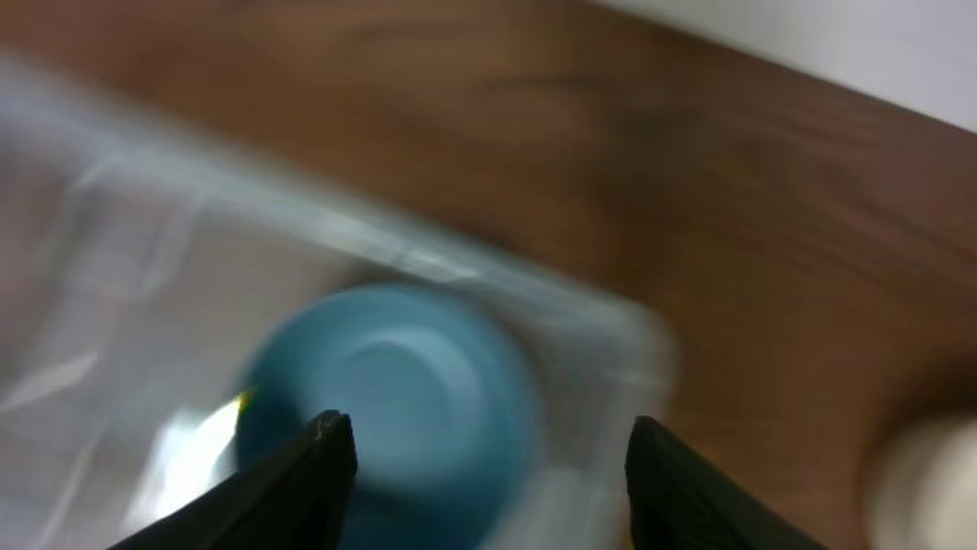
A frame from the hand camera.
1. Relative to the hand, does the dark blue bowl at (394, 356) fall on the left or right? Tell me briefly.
Relative to the end effector, the dark blue bowl at (394, 356) falls on the left.
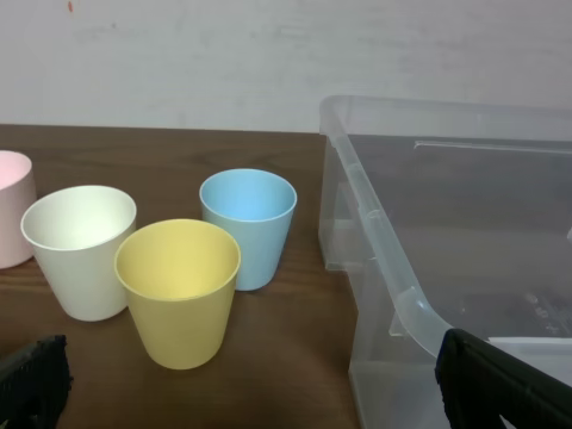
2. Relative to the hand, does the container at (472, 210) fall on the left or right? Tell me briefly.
Relative to the end effector, the container at (472, 210) falls on the right.
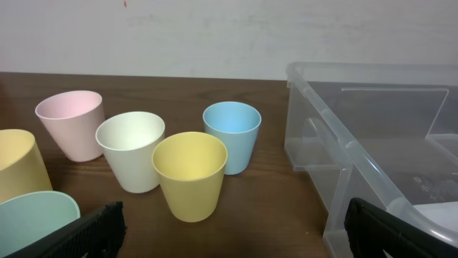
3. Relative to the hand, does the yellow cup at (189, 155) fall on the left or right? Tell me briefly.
Relative to the end effector, the yellow cup at (189, 155) falls on the left.
